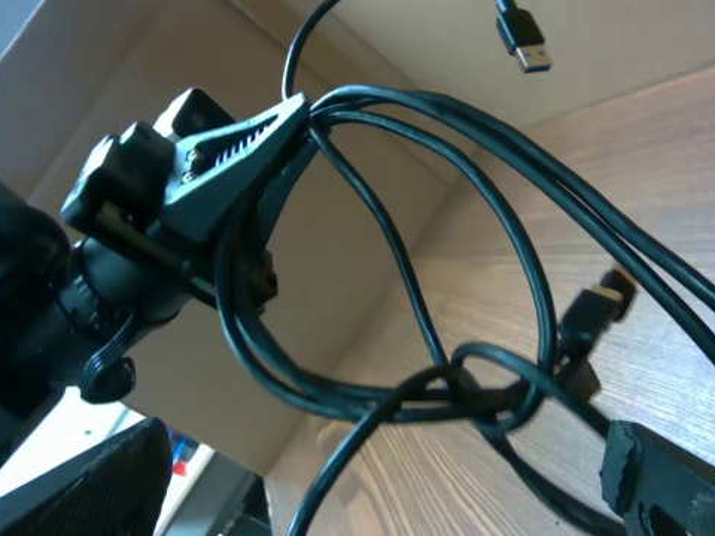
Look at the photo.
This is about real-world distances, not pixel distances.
distance from the spot at 130,85 to the spot at 346,274?
493mm.
Estimate the extra distance from the camera to the spot at 224,512 compared with the spot at 408,227.
1395mm.
Of the two, the spot at 209,420 and the spot at 216,110, which is closest to the camera?
The spot at 216,110.
what is distance of the spot at 230,450 to the camera
922mm.
Between the spot at 209,420 and the spot at 408,227, how far is it?
521mm.
What is the depth value of the spot at 346,274?
931mm.
If I'm looking through this camera, how far away is the spot at 130,85?
844mm.
